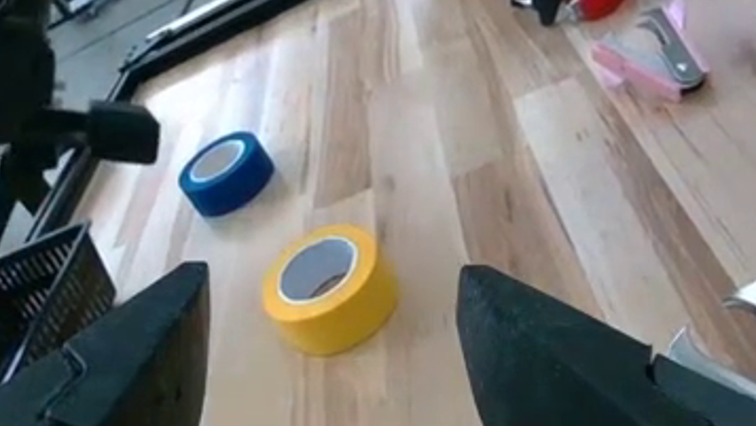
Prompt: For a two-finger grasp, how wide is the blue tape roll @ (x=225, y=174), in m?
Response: approximately 0.06 m

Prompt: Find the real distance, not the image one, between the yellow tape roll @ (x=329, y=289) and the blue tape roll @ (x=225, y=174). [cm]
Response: approximately 15 cm

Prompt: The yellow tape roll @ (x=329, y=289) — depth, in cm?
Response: approximately 32 cm

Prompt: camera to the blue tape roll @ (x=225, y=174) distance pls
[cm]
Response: approximately 45 cm

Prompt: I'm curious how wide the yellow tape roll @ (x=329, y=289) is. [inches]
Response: approximately 2 in

